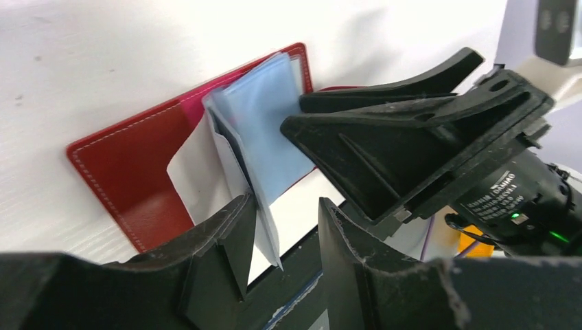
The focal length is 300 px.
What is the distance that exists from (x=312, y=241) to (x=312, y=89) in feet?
0.51

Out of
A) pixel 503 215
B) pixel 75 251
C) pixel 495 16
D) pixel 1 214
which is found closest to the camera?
pixel 1 214

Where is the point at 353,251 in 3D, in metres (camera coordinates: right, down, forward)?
(0.015, 0.022, 0.078)

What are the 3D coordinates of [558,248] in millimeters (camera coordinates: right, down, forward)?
(146, 44, 163)

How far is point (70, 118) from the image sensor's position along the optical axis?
132 millimetres

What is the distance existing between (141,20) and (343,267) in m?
0.14

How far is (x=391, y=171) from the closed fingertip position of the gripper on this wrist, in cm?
6.4

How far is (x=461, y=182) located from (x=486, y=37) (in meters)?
0.45

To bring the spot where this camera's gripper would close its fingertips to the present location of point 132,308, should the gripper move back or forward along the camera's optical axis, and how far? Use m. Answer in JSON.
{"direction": "back", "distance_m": 0.103}

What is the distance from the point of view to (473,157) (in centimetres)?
14.3

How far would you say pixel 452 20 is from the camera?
37.3 centimetres

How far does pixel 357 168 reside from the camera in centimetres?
17.5

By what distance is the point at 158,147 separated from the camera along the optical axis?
163 mm

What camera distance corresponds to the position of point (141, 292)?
0.155 feet

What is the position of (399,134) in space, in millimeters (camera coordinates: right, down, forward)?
(56, -18, 160)

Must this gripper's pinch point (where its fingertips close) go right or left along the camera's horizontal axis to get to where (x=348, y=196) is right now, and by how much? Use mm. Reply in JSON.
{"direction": "right", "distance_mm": 37}

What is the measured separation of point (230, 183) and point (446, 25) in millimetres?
342

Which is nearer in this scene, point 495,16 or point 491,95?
point 491,95

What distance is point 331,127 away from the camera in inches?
6.74

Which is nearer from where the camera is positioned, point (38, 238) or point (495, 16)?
point (38, 238)

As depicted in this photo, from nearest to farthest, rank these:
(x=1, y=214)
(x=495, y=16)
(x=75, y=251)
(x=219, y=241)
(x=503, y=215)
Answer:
(x=219, y=241) < (x=1, y=214) < (x=75, y=251) < (x=503, y=215) < (x=495, y=16)

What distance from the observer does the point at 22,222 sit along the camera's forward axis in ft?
0.43

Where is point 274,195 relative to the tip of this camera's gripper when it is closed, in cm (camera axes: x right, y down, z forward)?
(-1.1, 0.5, 8.4)

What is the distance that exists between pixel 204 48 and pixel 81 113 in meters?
0.07

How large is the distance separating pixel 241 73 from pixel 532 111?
0.484 ft

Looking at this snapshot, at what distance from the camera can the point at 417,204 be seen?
174mm

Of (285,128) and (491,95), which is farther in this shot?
(285,128)
